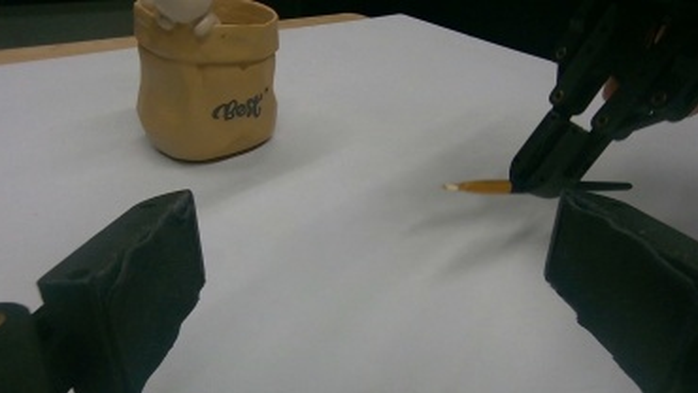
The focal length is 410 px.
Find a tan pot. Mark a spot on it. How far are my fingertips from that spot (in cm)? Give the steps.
Where the fingertips would meet: at (365, 209), depth ≈ 10.8 cm
Tan pot: at (206, 80), depth ≈ 21.7 cm
Forward = object depth - fingertip depth = 21.7 - 10.8 = 10.9 cm
Right of the fingertips ≈ -8.0 cm
Down from the fingertips ≈ -7.3 cm
Straight-line distance = √(forward² + right² + down²) = √(10.9² + (-8.0)² + (-7.3)²) = 15.4 cm
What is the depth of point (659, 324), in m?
0.066
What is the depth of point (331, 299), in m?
0.180
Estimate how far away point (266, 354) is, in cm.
15.5
